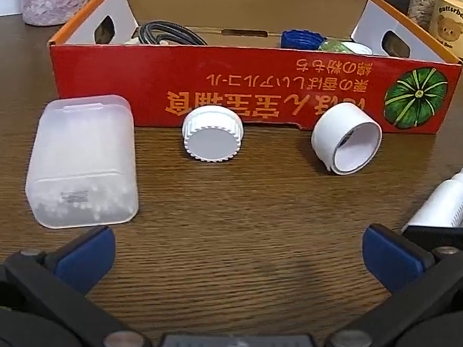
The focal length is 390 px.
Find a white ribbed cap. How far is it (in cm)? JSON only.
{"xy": [214, 131], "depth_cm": 24.7}
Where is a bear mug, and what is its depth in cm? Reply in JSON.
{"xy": [460, 25], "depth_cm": 48.3}
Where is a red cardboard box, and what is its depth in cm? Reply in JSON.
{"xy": [404, 86], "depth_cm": 28.7}
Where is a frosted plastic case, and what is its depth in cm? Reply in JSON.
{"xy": [80, 171], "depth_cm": 19.5}
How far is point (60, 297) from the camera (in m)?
0.07
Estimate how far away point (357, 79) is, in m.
0.28
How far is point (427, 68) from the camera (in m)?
0.28
